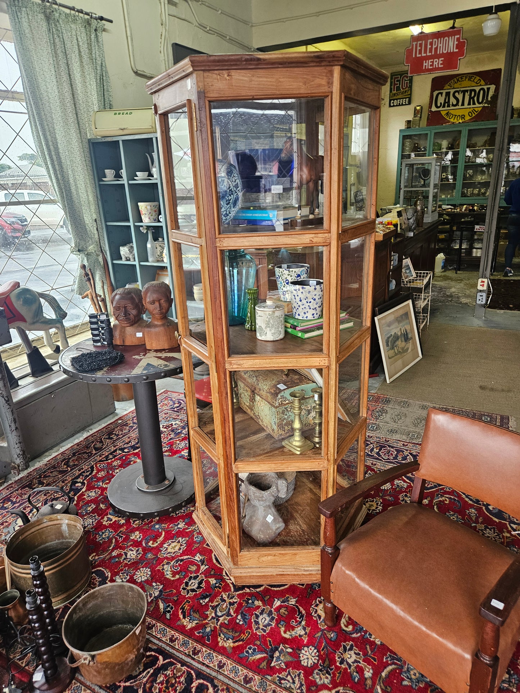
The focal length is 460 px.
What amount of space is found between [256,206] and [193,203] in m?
0.22

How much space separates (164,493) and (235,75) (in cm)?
204

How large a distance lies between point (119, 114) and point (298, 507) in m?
3.17

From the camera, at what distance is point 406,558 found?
60.6 inches

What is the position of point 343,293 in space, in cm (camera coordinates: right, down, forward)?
(30, -19, 168)

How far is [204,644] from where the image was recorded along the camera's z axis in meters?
1.73

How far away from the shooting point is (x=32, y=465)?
289 cm

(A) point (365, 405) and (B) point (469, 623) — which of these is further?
(A) point (365, 405)

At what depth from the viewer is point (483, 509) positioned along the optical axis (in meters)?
2.41

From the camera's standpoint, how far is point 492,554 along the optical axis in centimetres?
155

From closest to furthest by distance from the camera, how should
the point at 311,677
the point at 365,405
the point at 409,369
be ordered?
the point at 311,677 < the point at 365,405 < the point at 409,369

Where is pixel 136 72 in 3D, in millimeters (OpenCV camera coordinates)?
(-1092, -2423, 4102)

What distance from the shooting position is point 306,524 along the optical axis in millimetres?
2049

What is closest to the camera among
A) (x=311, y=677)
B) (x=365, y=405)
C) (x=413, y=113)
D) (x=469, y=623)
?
(x=469, y=623)

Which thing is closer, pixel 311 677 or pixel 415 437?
pixel 311 677

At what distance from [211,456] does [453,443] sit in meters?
0.95

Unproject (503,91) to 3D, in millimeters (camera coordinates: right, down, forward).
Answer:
(2471, -2596, 4723)

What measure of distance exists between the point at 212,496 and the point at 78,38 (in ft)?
11.4

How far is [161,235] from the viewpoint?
4.20 metres

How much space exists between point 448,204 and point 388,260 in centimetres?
534

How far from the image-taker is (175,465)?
2.80 meters

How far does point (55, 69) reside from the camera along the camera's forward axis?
339 centimetres

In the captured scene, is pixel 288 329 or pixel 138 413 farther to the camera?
pixel 138 413
